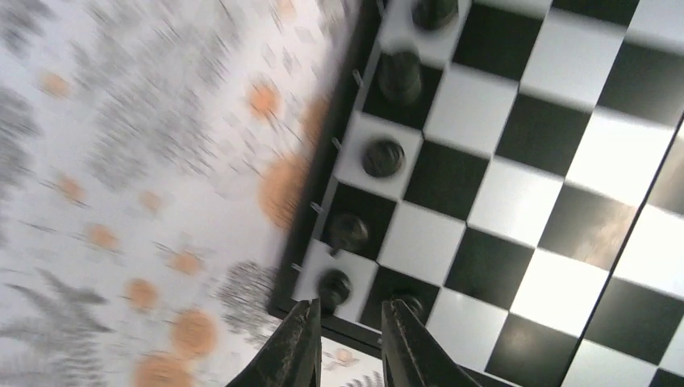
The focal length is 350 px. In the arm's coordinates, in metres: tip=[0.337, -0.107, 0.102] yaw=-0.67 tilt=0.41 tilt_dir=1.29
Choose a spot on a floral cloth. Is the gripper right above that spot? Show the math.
Floral cloth: pixel (164, 93)
Spot straight below the gripper: (375, 256)
Error right in the picture ≈ -0.118 m
Error up in the picture ≈ 0.086 m
Picture right, in the arm's axes = (cos(yaw), sin(yaw)) = (cos(-0.67), sin(-0.67)) = (0.784, -0.621)
Picture up, in the arm's axes = (-sin(yaw), cos(yaw)) = (0.621, 0.784)
Move = error right × picture right + error up × picture up = -0.118 × (0.784, -0.621) + 0.086 × (0.621, 0.784) = (-0.039, 0.141) m
Target = tip + move = (0.337, -0.107) + (-0.039, 0.141) = (0.298, 0.034) m
Length of the move = √((-0.039)² + 0.141²) = 0.146 m
Lined up (within 0.02 m)? 0.146 ≥ 0.02, so no
